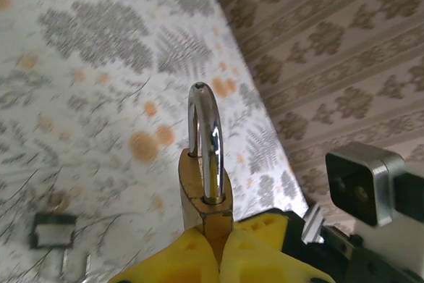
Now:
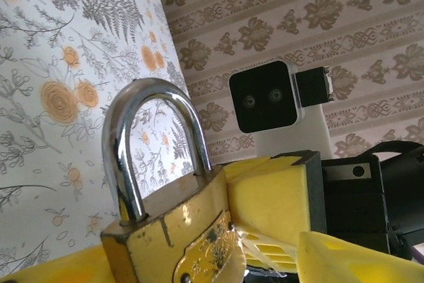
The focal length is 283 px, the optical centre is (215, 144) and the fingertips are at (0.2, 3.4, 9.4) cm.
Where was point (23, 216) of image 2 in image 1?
[122, 235]
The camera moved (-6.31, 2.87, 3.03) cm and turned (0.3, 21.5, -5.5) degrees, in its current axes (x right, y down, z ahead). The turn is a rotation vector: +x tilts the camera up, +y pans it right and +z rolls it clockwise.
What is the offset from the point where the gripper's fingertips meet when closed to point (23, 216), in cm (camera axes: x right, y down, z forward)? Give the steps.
In image 1: (122, 235)
Lens distortion: small
Corrected for the turn = (122, 235) rotated by (-0.3, -21.5, 5.5) degrees = (-32, 241)
Shift in x = -32 - 23 = -55 px
Pixels from centre = -32 - 215 = -247 px
Depth = (focal length * move right - pixels from centre * move ahead) / shift = (283 * (-6.31) - (-247) * 3.03) / (-55) = (-1785.73 - (-748.41)) / (-55) = -1037.32 / (-55) = 18.9 cm
Right of the camera ~ -13.0 cm
Down from the camera ~ 4.8 cm
From the fingertips = (right, down, depth) - fingertips = (-13.0, 4.8, 18.9) - (0.2, 3.4, 9.4) = (-13.2, 1.4, 9.5) cm
Between the fingers? no
